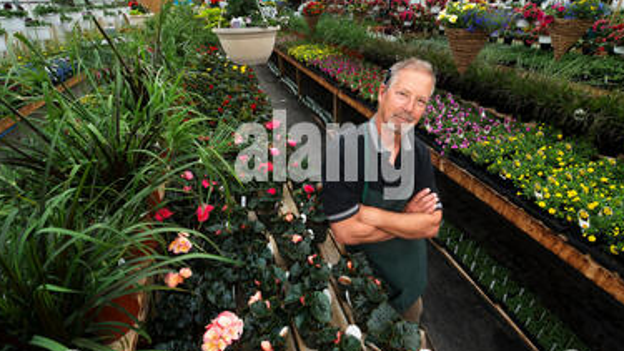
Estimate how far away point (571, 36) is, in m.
2.373
